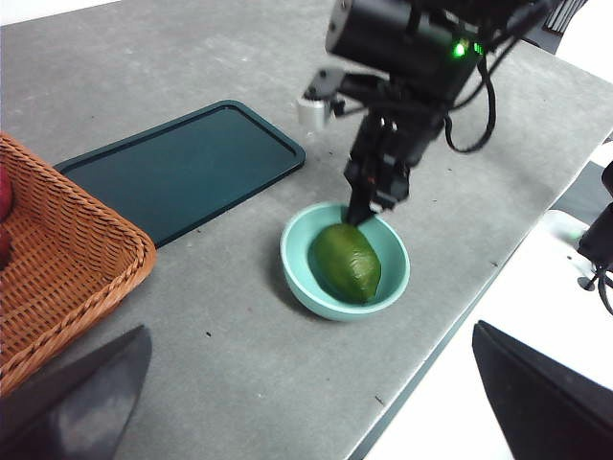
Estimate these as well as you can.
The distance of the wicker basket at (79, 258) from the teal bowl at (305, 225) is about 0.22 m.
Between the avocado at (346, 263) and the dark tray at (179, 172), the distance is 0.24 m.
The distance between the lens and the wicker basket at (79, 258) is 0.42 m.
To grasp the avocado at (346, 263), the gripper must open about 0.06 m.
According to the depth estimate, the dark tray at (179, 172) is 0.52 m from the camera.
